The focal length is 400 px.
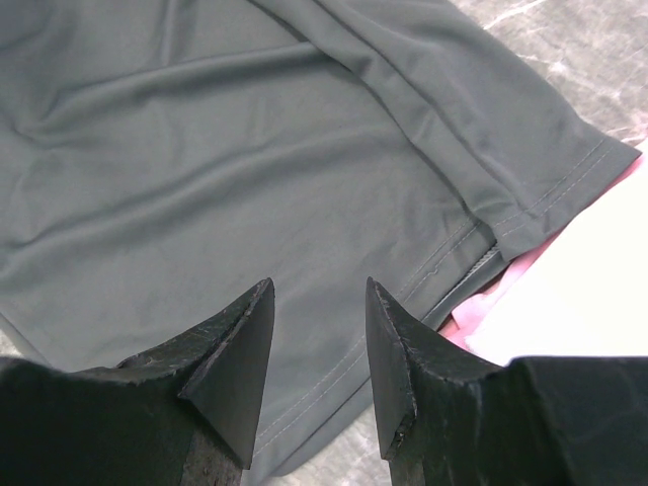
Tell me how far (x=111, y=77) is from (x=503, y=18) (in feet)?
0.828

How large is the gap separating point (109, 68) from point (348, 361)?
0.807ft

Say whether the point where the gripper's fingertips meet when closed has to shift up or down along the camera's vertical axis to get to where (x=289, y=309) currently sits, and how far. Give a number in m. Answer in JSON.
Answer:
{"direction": "down", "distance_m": 0.023}

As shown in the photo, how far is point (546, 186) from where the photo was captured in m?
0.221

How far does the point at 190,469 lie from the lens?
0.235 ft

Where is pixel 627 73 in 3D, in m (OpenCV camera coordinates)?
(0.170, -0.096, 0.226)

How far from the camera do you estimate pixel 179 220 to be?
0.252 metres

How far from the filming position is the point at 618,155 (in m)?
0.205

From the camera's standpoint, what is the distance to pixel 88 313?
0.257 meters

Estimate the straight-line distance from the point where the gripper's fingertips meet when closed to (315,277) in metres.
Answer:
0.092

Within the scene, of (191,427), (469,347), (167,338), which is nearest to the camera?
(191,427)

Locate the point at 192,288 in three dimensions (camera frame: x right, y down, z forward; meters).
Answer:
(-0.087, 0.029, 0.249)

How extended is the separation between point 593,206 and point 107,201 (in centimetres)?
28.6

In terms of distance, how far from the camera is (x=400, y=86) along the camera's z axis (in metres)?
0.240

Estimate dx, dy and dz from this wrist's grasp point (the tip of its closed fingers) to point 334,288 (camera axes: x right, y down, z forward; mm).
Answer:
(7, 10, 90)

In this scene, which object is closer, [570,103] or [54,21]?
[570,103]

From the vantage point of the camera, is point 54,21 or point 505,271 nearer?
point 505,271

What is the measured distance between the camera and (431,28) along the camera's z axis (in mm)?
240

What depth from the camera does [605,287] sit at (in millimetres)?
176

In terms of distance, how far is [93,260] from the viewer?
257 millimetres

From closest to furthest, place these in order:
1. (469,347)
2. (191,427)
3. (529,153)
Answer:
(191,427), (469,347), (529,153)

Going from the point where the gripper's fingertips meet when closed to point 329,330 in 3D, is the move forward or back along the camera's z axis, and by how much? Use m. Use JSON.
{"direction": "forward", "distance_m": 0.089}

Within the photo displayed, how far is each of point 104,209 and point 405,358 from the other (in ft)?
0.809

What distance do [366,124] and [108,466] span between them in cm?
22.3

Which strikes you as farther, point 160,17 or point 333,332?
point 160,17

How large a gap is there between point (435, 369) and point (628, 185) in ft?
0.613

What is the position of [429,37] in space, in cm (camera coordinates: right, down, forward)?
(5.9, -12.3, 24.0)
